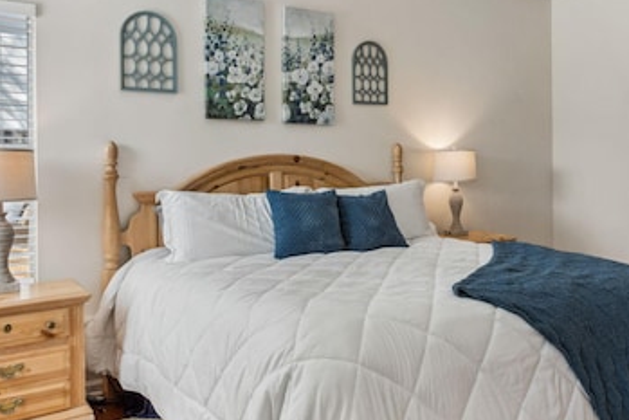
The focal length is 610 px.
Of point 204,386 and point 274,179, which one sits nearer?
point 204,386

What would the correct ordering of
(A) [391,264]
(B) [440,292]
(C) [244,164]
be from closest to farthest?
(B) [440,292]
(A) [391,264]
(C) [244,164]

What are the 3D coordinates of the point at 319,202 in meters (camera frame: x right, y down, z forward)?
(0.04, -0.05, 3.27)

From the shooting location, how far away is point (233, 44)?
366cm

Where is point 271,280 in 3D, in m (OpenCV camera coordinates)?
(-0.17, 0.28, 2.56)

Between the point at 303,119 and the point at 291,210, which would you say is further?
the point at 303,119

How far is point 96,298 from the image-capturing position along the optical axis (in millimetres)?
3387

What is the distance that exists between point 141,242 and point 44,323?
70 cm

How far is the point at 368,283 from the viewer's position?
2.44 m

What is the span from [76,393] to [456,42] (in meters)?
3.48

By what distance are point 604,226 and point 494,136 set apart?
3.93ft

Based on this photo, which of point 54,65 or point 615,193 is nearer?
point 54,65

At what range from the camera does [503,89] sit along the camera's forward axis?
16.1 ft

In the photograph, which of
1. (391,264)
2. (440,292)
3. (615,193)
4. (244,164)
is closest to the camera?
(440,292)

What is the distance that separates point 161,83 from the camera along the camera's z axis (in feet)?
11.4

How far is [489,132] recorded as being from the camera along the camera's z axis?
4863 mm

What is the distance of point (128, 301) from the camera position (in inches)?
119

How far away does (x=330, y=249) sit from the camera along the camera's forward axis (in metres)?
3.15

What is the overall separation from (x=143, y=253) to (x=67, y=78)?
3.20 feet

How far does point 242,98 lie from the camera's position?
3.71m

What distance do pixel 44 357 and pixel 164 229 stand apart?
0.80 metres

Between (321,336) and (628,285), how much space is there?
138 centimetres

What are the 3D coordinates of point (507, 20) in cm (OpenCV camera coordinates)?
(163, -160, 488)
